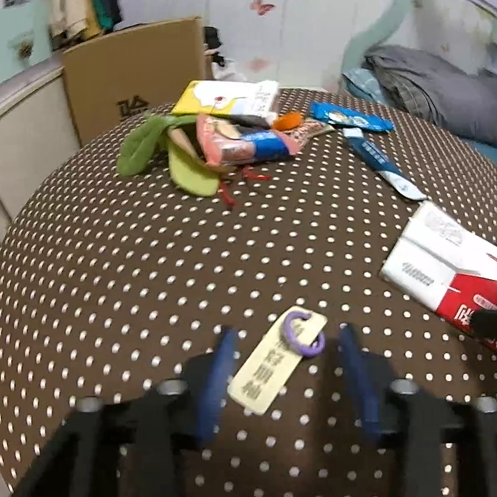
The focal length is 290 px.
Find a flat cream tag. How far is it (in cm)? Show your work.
Location: (271, 370)
Endpoints: (258, 343), (294, 368)
Size in pixels = √((294 - 258)² + (368 - 343)²) = 44 px
Physical size ≈ 2.0 cm
Distance = focal length × physical size / size in pixels = 290 × 2.0 / 44 = 13.2 cm
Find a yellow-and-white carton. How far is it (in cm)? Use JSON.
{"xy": [227, 99], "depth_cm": 23.4}
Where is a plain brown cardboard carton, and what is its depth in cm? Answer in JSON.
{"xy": [136, 71], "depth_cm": 61.9}
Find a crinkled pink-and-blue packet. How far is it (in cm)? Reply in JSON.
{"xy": [245, 145], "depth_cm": 20.8}
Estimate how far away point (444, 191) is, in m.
0.23
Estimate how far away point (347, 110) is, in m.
0.31
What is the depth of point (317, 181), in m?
0.22
